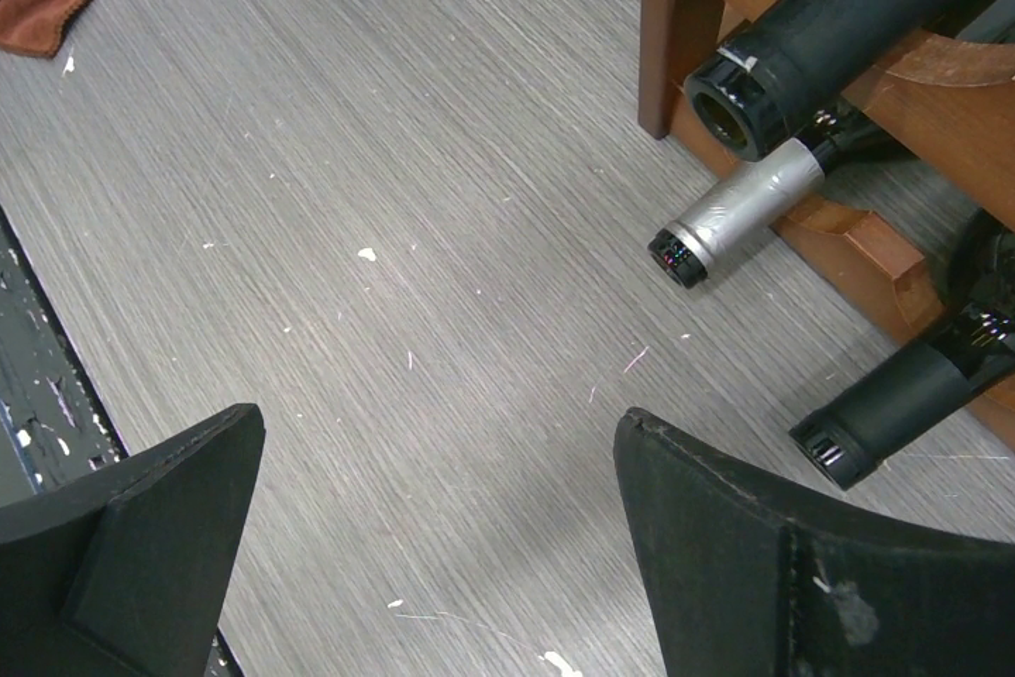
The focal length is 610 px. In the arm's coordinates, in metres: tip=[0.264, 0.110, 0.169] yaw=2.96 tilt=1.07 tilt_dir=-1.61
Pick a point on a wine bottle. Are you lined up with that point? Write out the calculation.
Wine bottle: pixel (787, 62)
Where the gripper would land, going straight down: (518, 438)
Error right in the picture: about 0.086 m
Error up in the picture: about 0.081 m
Picture right, in the arm's axes = (cos(yaw), sin(yaw)) = (cos(2.96), sin(2.96)) = (-0.984, 0.181)
Picture up, in the arm's axes = (-sin(yaw), cos(yaw)) = (-0.181, -0.984)
Move = error right * picture right + error up * picture up = 0.086 * (-0.984, 0.181) + 0.081 * (-0.181, -0.984) = (-0.099, -0.064) m
Target = tip + move = (0.264, 0.110) + (-0.099, -0.064) = (0.165, 0.046) m
Distance to move = sqrt((-0.099)^2 + (-0.064)^2) = 0.118 m
Lined up (within 0.02 m)? 0.118 >= 0.02, so no
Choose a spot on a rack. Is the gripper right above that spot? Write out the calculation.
Rack: pixel (956, 95)
Where the gripper would land, going straight down: (518, 438)
Error right in the picture: about 0.126 m
Error up in the picture: about 0.076 m
Picture right, in the arm's axes = (cos(yaw), sin(yaw)) = (cos(2.96), sin(2.96)) = (-0.984, 0.181)
Picture up, in the arm's axes = (-sin(yaw), cos(yaw)) = (-0.181, -0.984)
Move = error right * picture right + error up * picture up = 0.126 * (-0.984, 0.181) + 0.076 * (-0.181, -0.984) = (-0.138, -0.052) m
Target = tip + move = (0.264, 0.110) + (-0.138, -0.052) = (0.126, 0.058) m
Distance to move = sqrt((-0.138)^2 + (-0.052)^2) = 0.147 m
Lined up (within 0.02 m)? 0.147 >= 0.02, so no
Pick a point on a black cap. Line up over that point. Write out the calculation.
Black cap: pixel (674, 257)
Where the gripper would land, going straight down: (518, 438)
Error right in the picture: about 0.072 m
Error up in the picture: about 0.072 m
Picture right, in the arm's axes = (cos(yaw), sin(yaw)) = (cos(2.96), sin(2.96)) = (-0.984, 0.181)
Picture up, in the arm's axes = (-sin(yaw), cos(yaw)) = (-0.181, -0.984)
Move = error right * picture right + error up * picture up = 0.072 * (-0.984, 0.181) + 0.072 * (-0.181, -0.984) = (-0.084, -0.058) m
Target = tip + move = (0.264, 0.110) + (-0.084, -0.058) = (0.180, 0.052) m
Distance to move = sqrt((-0.084)^2 + (-0.058)^2) = 0.102 m
Lined up before the move (within 0.02 m)? 0.102 >= 0.02, so no
